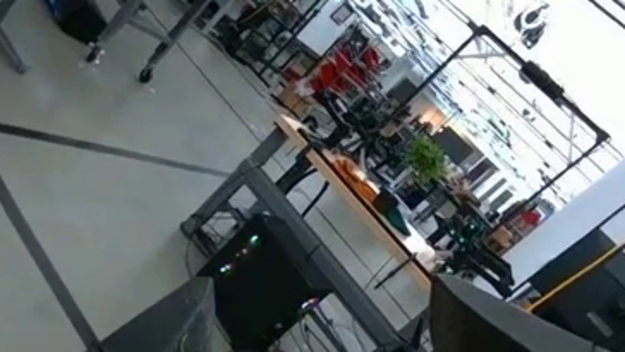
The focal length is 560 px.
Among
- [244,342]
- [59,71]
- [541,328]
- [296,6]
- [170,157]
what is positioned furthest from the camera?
[296,6]

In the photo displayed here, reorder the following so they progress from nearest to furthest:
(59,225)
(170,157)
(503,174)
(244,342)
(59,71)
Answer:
(59,225), (244,342), (59,71), (170,157), (503,174)

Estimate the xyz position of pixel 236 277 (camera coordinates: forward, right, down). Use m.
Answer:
(2.538, -0.360, 0.473)

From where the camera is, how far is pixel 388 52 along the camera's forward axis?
4.71m

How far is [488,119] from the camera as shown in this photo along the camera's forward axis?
3.90 meters

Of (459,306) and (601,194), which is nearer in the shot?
(459,306)

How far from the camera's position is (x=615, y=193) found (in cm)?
364.9

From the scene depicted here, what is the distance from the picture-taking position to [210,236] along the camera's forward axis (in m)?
2.92

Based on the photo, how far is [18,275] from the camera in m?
1.79

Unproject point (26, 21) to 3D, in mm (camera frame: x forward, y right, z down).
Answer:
(3421, -1827, -987)

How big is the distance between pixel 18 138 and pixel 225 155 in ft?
6.63

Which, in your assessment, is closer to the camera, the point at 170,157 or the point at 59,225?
the point at 59,225

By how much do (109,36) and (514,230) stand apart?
303.7cm

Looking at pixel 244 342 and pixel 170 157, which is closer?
pixel 244 342

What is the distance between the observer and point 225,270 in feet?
8.46

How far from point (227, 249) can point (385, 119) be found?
52.23 inches

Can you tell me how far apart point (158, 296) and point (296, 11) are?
3.46 m

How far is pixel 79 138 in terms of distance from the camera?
111.25 inches

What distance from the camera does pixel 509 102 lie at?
3.84 meters

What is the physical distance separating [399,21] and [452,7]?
1.406 ft

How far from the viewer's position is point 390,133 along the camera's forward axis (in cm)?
331.8

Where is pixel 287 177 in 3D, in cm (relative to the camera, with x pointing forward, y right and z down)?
(294.8, -13.9, 1.2)

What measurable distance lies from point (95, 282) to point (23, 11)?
7.626ft
